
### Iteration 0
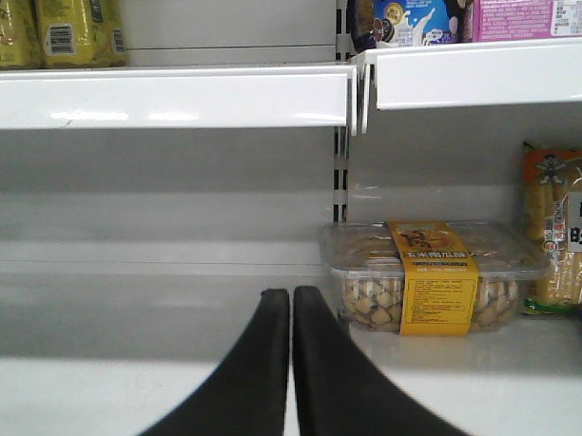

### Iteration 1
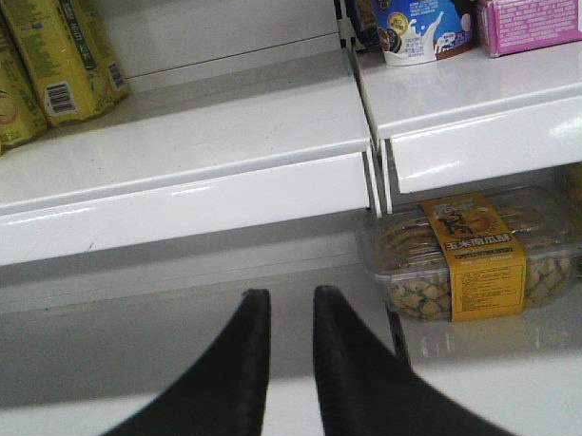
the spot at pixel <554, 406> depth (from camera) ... 41 centimeters
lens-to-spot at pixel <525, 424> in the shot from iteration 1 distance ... 41 centimeters
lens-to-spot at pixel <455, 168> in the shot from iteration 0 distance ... 60 centimeters
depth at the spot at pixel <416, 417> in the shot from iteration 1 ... 7 centimeters
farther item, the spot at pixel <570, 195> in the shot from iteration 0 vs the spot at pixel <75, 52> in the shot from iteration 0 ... the spot at pixel <570, 195> in the shot from iteration 0
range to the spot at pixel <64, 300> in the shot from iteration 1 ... 75 centimeters
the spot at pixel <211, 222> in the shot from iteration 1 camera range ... 25 centimeters
